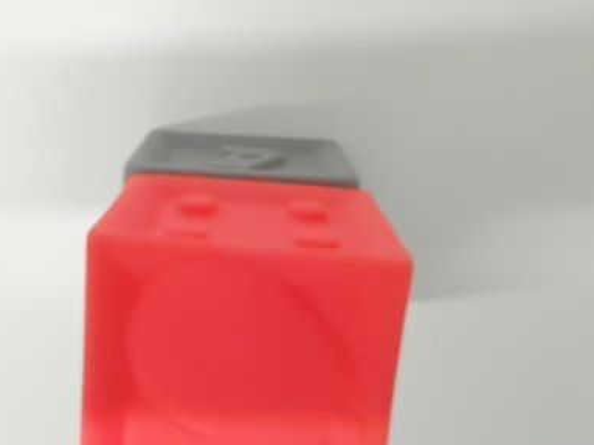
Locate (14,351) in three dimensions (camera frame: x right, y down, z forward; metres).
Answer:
(-0.090, 0.041, 0.243)

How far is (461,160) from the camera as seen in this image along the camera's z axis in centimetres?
23.6

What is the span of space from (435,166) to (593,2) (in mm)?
61

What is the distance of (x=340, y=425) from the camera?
0.457ft

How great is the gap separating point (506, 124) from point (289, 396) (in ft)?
0.42

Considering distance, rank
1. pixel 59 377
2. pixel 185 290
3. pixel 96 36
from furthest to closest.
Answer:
pixel 59 377 → pixel 96 36 → pixel 185 290

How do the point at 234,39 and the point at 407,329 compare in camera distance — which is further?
the point at 407,329

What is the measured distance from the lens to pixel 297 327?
136 millimetres

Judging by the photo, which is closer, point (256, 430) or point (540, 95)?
point (256, 430)

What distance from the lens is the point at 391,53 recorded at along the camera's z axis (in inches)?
8.96

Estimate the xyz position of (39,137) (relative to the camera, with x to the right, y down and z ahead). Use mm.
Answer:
(-75, -25, 227)

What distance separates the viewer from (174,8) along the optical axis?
221 mm

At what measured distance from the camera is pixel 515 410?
0.26 meters

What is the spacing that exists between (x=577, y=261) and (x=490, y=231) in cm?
2.8

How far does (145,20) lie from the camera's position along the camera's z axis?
0.726 ft

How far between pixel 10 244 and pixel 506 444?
0.17 metres

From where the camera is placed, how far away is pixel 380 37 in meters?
0.23

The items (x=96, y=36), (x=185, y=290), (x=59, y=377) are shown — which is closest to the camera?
(x=185, y=290)

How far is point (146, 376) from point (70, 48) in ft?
0.40

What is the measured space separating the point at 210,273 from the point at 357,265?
0.03 meters

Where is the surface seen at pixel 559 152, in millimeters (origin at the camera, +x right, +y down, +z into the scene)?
(76, -20, 237)

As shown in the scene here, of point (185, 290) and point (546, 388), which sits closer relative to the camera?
point (185, 290)

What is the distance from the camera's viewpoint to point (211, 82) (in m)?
0.23
